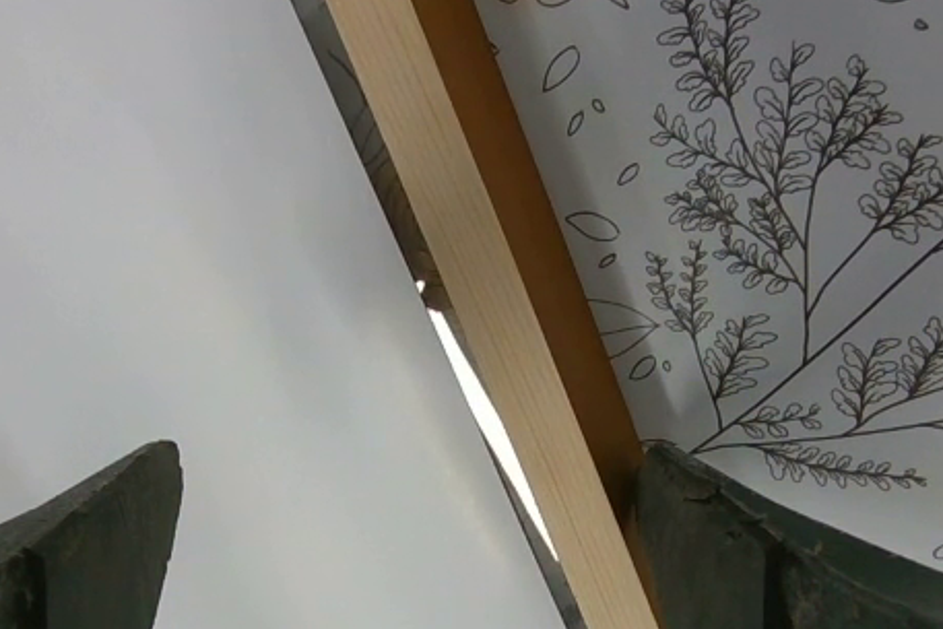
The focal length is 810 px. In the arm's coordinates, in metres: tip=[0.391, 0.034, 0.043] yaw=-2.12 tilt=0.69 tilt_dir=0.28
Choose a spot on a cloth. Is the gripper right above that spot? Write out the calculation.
Cloth: at (830, 180)
Where the gripper would land: (480, 395)
Gap right in the picture ~ 0.059 m
Gap up in the picture ~ 0.054 m
Picture right, in the arm's axes = (cos(yaw), sin(yaw)) = (cos(-2.12), sin(-2.12)) = (-0.522, -0.853)
Picture up, in the arm's axes = (-sin(yaw), cos(yaw)) = (0.853, -0.522)
Move = gap right * picture right + gap up * picture up = 0.059 * (-0.522, -0.853) + 0.054 * (0.853, -0.522) = (0.015, -0.079) m
Target = tip + move = (0.391, 0.034) + (0.015, -0.079) = (0.406, -0.045) m
Length of the move = sqrt(0.015**2 + (-0.079)**2) = 0.080 m
Lined up (within 0.02 m)? 0.080 >= 0.02, so no
